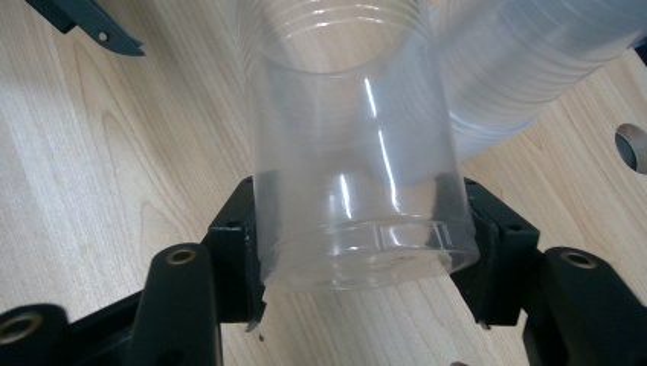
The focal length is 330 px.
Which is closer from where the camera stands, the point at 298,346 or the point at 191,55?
the point at 298,346

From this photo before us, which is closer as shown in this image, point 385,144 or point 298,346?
point 385,144

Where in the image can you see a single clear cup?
[354,153]

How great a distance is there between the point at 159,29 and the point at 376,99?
200 mm

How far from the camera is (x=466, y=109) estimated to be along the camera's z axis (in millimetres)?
138

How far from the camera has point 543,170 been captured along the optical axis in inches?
10.56

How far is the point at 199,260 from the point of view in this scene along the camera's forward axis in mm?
68

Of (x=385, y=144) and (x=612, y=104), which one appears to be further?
(x=612, y=104)

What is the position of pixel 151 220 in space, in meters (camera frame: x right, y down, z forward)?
(-0.095, 0.020, 0.184)

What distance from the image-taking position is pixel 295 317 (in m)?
0.190

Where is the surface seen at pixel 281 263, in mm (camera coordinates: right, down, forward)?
(-9, 17, 72)

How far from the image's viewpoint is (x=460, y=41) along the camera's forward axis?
0.127m

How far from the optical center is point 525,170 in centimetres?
26.3

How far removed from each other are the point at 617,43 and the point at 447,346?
182mm

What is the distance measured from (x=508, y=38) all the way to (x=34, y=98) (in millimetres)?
237

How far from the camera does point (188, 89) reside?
209mm

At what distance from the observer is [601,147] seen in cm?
29.2

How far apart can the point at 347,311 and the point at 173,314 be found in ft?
0.524
